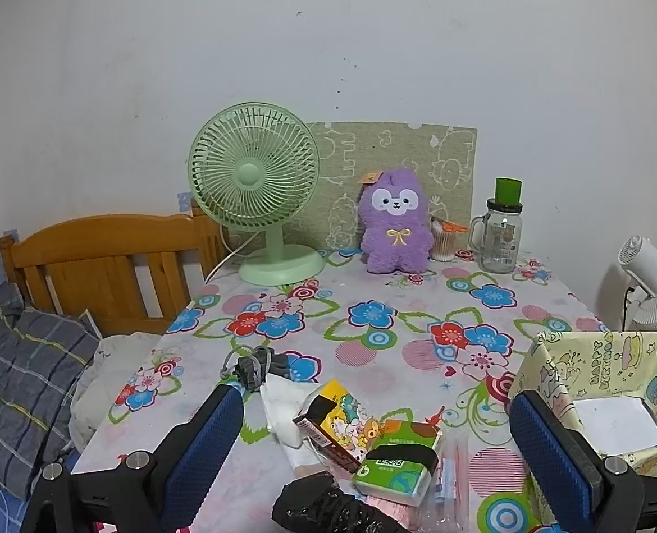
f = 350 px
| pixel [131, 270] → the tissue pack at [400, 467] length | 86.5 cm |
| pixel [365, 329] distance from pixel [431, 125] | 46.7 cm |
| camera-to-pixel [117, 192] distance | 77.3 cm |
